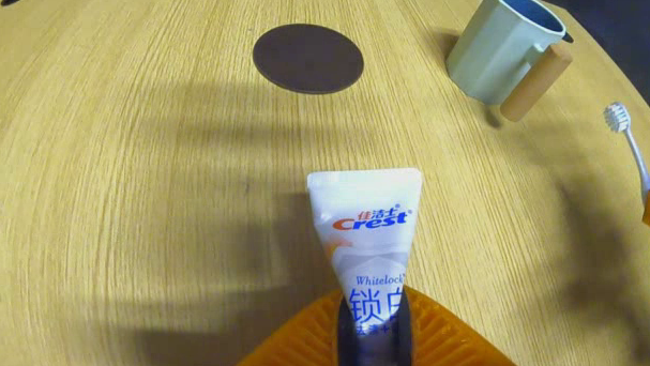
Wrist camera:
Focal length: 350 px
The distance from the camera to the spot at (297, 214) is 20.3 cm.
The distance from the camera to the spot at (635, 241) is 24.3 cm.
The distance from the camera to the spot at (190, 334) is 15.8 cm.
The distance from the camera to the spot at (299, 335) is 11.4 cm.
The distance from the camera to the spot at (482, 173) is 24.4 cm.
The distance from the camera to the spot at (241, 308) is 17.1 cm.
